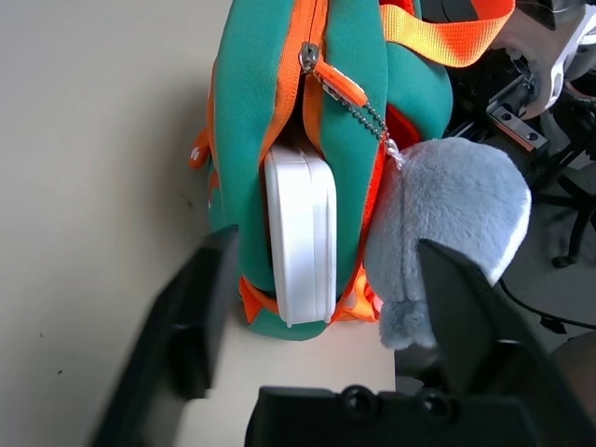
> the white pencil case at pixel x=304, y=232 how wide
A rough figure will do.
3 centimeters
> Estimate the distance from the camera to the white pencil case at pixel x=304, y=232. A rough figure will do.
17 centimeters
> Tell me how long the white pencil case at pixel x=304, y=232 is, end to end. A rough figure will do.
10 centimeters
